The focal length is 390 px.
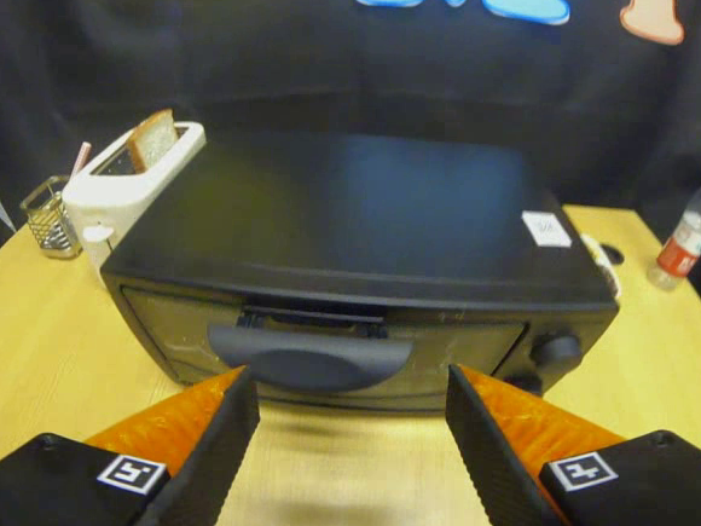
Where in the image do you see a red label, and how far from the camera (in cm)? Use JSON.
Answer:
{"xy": [679, 260], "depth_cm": 39.9}

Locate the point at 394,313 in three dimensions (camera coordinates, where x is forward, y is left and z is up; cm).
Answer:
(19.0, -2.1, -2.9)

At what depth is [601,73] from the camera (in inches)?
20.30

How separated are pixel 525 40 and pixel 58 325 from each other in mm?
820

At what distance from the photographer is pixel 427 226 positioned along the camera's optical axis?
0.237 meters

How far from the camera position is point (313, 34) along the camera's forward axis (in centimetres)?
50.7

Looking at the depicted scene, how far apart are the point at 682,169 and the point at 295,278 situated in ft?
2.930

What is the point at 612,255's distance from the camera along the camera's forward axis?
1.665 feet

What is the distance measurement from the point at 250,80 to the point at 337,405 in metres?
0.564

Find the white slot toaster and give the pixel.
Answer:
[123,185]

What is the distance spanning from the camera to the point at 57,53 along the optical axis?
1.580 ft

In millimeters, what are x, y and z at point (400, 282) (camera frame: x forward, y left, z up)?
(197, -25, -12)

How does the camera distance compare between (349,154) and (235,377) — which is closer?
(235,377)

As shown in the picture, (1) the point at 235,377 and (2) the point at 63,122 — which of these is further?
(2) the point at 63,122

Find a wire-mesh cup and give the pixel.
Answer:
(48, 220)

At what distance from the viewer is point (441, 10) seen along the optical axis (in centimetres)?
47.2

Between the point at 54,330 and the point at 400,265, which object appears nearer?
the point at 400,265

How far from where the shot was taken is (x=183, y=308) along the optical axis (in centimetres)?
20.5

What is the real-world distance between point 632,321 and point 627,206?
46.9 centimetres

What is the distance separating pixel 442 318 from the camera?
0.191 metres
